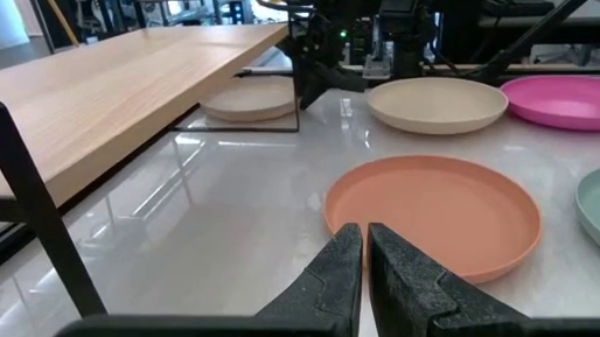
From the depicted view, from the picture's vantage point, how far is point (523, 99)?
0.570m

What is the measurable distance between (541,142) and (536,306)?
0.285m

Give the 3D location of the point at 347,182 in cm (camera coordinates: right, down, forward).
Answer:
(5.0, 1.5, 39.4)

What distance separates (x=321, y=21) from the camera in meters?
0.499

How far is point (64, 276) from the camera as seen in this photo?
162 mm

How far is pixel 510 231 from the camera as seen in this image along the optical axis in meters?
0.310

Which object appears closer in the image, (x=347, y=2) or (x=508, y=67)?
(x=347, y=2)

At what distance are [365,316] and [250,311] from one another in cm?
8.5

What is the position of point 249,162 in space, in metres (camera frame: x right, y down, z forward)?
(-0.064, -0.007, 0.492)

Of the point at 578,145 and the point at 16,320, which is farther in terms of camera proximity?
the point at 578,145

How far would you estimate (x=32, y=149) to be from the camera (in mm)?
184

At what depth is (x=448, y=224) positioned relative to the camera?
33.3cm

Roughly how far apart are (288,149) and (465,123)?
9.21 inches

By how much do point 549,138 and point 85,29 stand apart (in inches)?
168.89

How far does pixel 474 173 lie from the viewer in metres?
0.384

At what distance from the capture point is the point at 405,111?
582mm

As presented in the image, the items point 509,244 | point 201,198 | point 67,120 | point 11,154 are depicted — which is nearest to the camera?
point 11,154

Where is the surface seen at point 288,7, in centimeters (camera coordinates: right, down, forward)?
(-1.3, -20.1, 48.0)

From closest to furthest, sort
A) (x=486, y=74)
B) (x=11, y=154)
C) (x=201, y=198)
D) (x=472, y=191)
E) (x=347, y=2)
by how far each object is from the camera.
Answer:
(x=11, y=154) < (x=472, y=191) < (x=201, y=198) < (x=347, y=2) < (x=486, y=74)

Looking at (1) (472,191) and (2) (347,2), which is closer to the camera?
(1) (472,191)

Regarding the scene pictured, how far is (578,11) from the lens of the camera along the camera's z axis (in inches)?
36.03

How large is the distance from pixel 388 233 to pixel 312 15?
17.67 inches

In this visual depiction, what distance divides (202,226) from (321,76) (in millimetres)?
304
